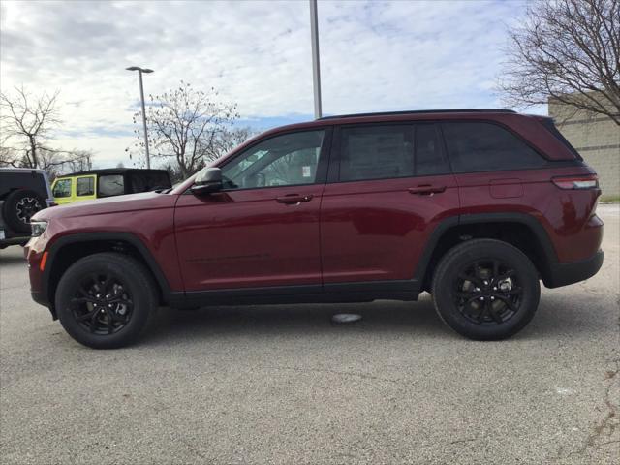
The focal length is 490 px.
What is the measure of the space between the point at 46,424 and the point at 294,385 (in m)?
1.51

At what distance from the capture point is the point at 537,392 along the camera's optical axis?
3.03m

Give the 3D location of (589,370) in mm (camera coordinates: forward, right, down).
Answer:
(3336, 1890, 934)

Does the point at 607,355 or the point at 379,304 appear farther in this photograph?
the point at 379,304

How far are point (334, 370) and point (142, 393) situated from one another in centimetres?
131

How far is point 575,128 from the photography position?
2955 cm

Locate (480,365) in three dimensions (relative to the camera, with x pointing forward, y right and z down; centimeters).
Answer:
(348, 121, 94)

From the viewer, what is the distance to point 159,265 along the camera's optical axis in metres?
4.05

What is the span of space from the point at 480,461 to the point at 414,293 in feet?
5.83

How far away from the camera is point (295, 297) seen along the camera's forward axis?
4.08 metres

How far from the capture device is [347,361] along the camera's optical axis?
3.65 meters

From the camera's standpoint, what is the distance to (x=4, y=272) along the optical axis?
8.82 metres

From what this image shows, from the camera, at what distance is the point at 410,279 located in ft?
13.0

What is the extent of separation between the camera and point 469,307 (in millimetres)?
3969

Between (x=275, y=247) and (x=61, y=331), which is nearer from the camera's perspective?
(x=275, y=247)

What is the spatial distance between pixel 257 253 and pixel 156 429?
62.6 inches

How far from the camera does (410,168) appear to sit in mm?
3975

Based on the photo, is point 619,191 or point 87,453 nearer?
point 87,453

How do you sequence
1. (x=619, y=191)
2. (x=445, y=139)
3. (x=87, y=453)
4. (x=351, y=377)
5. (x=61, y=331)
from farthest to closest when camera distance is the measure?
(x=619, y=191), (x=61, y=331), (x=445, y=139), (x=351, y=377), (x=87, y=453)

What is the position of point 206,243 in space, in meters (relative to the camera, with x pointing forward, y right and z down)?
(3.99, -0.83, 0.09)

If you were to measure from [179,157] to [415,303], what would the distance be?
91.1 ft

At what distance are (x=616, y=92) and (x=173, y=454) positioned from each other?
26191 mm

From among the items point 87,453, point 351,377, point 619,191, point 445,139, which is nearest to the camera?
point 87,453
